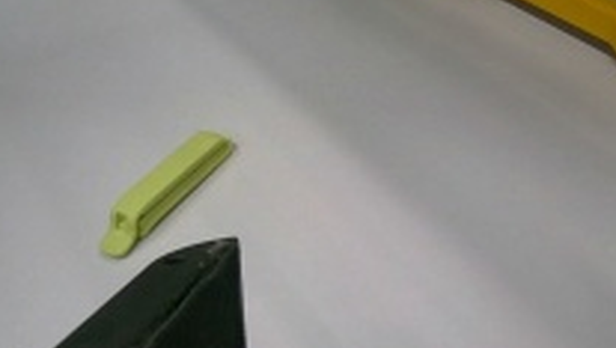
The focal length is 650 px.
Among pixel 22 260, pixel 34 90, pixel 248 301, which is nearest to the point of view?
pixel 248 301

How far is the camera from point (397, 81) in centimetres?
29.7

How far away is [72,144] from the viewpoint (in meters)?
0.316

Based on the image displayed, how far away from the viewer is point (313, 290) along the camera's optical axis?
0.222 metres

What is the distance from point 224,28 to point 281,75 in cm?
6.1

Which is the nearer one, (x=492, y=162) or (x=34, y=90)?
(x=492, y=162)

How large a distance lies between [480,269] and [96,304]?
0.135m

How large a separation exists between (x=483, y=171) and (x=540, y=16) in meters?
0.111

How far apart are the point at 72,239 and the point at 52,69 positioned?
0.435 ft

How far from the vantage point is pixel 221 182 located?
273mm

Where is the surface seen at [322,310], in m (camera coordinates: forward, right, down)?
(0.215, 0.005, 0.046)

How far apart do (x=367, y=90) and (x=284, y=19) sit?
84mm

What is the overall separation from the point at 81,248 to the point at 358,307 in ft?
0.376

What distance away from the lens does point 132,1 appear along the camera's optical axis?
1.330 ft

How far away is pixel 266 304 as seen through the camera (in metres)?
0.223

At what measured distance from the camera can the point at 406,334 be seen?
0.200m

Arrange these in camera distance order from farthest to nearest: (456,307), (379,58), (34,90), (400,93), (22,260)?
(34,90)
(379,58)
(400,93)
(22,260)
(456,307)

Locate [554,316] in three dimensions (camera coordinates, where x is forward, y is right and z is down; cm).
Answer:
(19.0, 7.7, 4.5)

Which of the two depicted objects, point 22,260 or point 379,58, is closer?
point 22,260

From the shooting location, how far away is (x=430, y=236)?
22.7 centimetres

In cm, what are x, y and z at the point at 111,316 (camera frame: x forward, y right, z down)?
(7.6, -2.2, 1.6)

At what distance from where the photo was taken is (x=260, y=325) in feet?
0.711

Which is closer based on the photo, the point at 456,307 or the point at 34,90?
the point at 456,307
